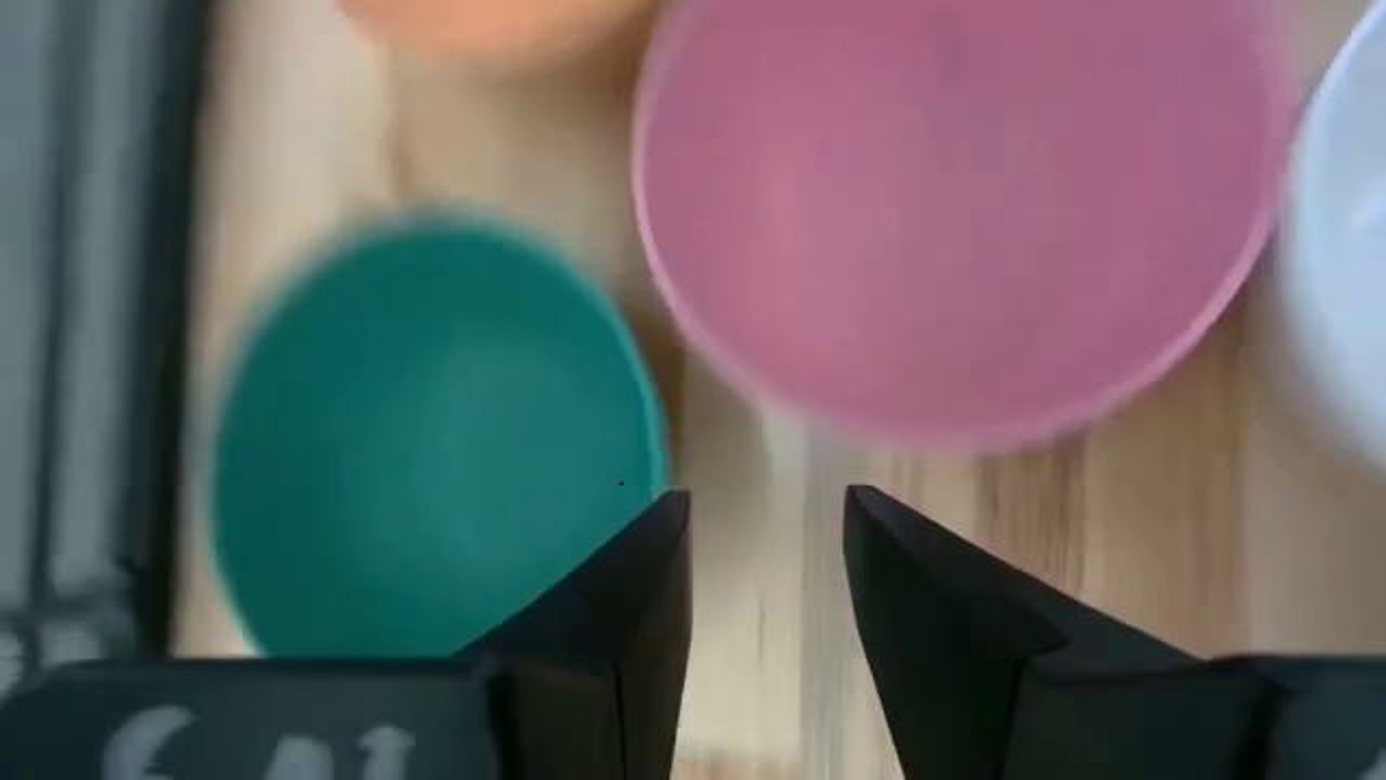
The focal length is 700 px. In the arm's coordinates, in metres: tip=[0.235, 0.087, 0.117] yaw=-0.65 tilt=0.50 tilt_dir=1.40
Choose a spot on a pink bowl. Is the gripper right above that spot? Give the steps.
Pink bowl: at (960, 180)
Where the gripper would land: (827, 489)
Offset right in the image ≈ 0.045 m
Offset up in the image ≈ 0.097 m
Image right, in the arm's axes = (cos(yaw), sin(yaw)) = (cos(-0.65), sin(-0.65)) = (0.796, -0.605)
Image up, in the arm's axes = (-sin(yaw), cos(yaw)) = (0.605, 0.796)
Move = offset right × image right + offset up × image up = 0.045 × (0.796, -0.605) + 0.097 × (0.605, 0.796) = (0.095, 0.050) m
Goal = tip + move = (0.235, 0.087) + (0.095, 0.050) = (0.330, 0.137) m
Distance to move = √(0.095² + 0.050²) = 0.107 m
Lined up (within 0.02 m)? 0.107 ≥ 0.02, so no
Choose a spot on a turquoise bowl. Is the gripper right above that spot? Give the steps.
Turquoise bowl: at (440, 453)
Where the gripper would land: (827, 489)
Offset right in the image ≈ -0.143 m
Offset up in the image ≈ 0.013 m
Image right, in the arm's axes = (cos(yaw), sin(yaw)) = (cos(-0.65), sin(-0.65)) = (0.796, -0.605)
Image up, in the arm's axes = (-sin(yaw), cos(yaw)) = (0.605, 0.796)
Move = offset right × image right + offset up × image up = -0.143 × (0.796, -0.605) + 0.013 × (0.605, 0.796) = (-0.106, 0.097) m
Goal = tip + move = (0.235, 0.087) + (-0.106, 0.097) = (0.129, 0.184) m
Distance to move = √((-0.106)² + 0.097²) = 0.144 m
Lined up (within 0.02 m)? 0.144 ≥ 0.02, so no
